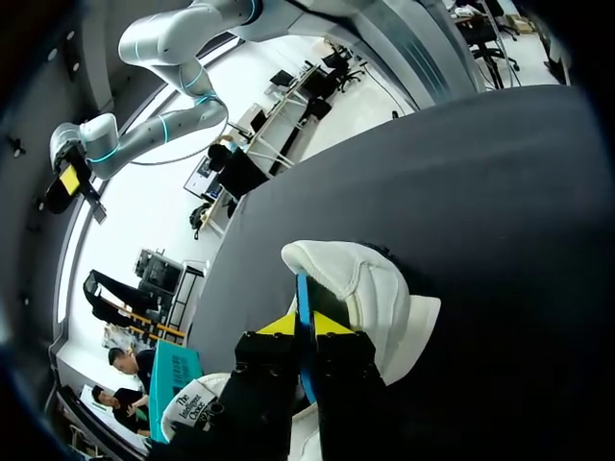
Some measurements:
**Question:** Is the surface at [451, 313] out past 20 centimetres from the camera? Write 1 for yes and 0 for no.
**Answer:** 0

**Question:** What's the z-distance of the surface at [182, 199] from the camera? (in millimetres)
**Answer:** 2528

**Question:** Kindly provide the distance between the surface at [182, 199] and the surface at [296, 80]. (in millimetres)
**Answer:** 3202

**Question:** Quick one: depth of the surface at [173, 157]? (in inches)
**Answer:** 94.8

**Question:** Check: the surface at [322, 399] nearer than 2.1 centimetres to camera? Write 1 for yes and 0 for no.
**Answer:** 0

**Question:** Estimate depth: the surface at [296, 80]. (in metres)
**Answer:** 3.277

